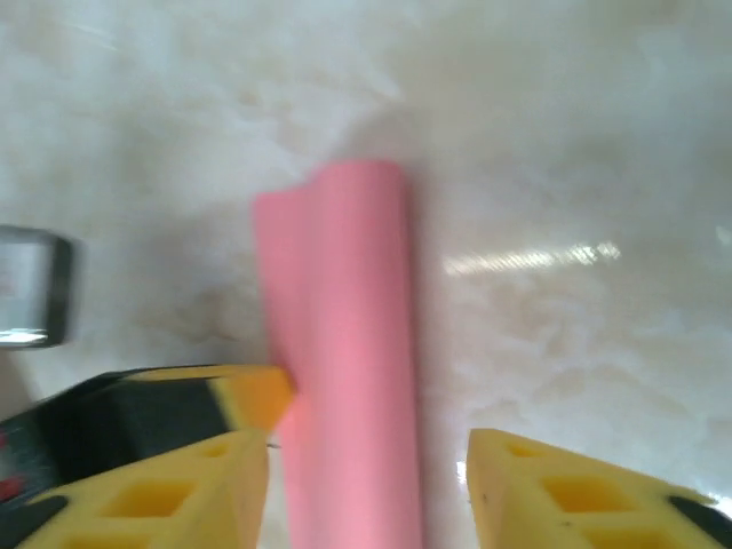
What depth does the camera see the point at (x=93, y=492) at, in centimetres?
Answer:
The point at (x=93, y=492) lies at roughly 6.5 cm from the camera.
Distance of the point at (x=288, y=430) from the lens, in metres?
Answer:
The distance between the lens and the point at (x=288, y=430) is 0.208 m.
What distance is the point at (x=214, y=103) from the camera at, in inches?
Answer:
Relative to the camera, the point at (x=214, y=103) sits at a depth of 8.3 in.
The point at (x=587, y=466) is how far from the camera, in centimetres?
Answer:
Measured from the camera, the point at (x=587, y=466) is 7.2 cm away.
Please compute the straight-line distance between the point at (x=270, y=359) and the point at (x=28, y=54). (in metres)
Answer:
Measured point to point, the point at (x=270, y=359) and the point at (x=28, y=54) are 0.269 m apart.
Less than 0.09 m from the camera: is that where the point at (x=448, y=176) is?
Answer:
No.
